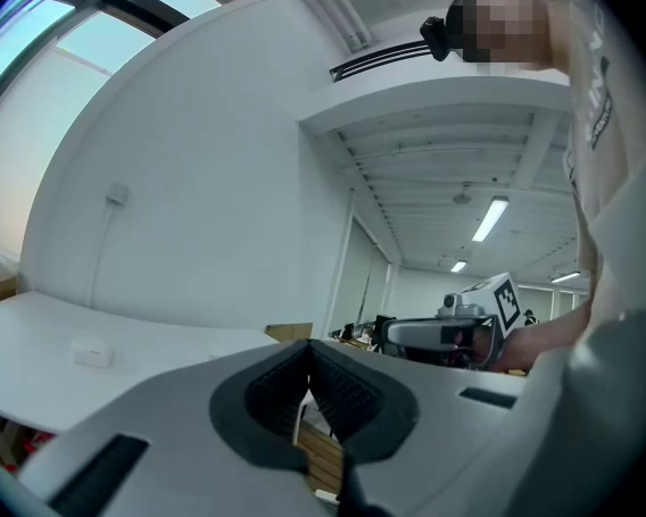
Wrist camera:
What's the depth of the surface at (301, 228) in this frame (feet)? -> Approx. 4.5ft
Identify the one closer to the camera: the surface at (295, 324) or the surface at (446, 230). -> The surface at (295, 324)
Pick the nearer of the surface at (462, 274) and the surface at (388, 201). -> The surface at (388, 201)
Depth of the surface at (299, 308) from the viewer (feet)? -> Approx. 4.7ft
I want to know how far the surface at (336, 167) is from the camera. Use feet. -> Approx. 5.6ft
